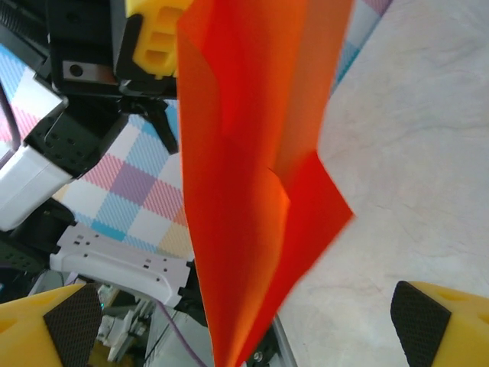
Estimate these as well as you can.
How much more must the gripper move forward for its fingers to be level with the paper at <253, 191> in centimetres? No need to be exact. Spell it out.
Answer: Two centimetres.
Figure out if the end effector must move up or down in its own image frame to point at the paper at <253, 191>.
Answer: Up.
